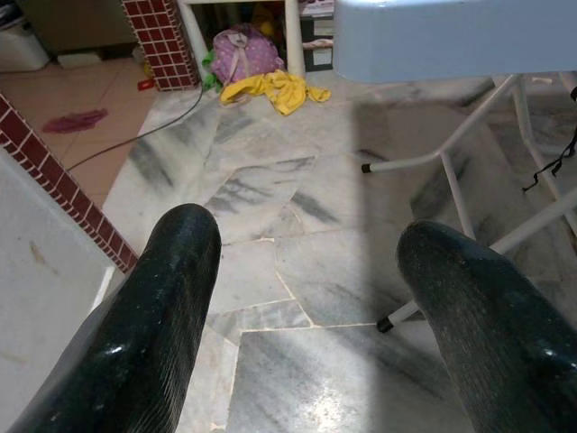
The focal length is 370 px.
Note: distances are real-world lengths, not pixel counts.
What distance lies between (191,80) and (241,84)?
0.243 m

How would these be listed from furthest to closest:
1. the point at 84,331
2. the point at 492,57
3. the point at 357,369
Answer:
1. the point at 357,369
2. the point at 492,57
3. the point at 84,331

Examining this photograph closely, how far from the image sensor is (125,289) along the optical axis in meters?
0.065

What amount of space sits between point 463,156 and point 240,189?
2.275 ft

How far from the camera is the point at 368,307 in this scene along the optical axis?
2.780ft

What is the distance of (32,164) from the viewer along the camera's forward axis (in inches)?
25.81

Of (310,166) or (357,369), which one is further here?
(310,166)

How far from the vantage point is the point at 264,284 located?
2.995 ft

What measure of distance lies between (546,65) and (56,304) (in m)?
0.846

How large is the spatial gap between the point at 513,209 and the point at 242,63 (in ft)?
3.466

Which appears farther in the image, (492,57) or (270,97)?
(270,97)

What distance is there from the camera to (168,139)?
1.313 meters

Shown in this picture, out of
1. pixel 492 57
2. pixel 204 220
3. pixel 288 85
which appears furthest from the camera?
pixel 288 85

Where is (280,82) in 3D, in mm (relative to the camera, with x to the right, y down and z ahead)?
(-41, -509, 1363)

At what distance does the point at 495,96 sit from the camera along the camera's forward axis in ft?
2.811

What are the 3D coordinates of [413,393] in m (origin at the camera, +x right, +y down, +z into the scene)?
(0.244, 0.350, 0.731)

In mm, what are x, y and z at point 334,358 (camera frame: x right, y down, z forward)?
(91, 301, 789)

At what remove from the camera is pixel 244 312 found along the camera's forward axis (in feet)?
2.872

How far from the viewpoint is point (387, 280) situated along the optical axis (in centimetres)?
88.1

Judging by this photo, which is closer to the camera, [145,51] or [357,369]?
[357,369]

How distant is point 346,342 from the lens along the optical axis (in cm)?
80.6

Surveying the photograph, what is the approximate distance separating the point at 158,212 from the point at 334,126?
2.091 ft

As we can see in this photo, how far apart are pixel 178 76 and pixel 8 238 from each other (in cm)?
102.8
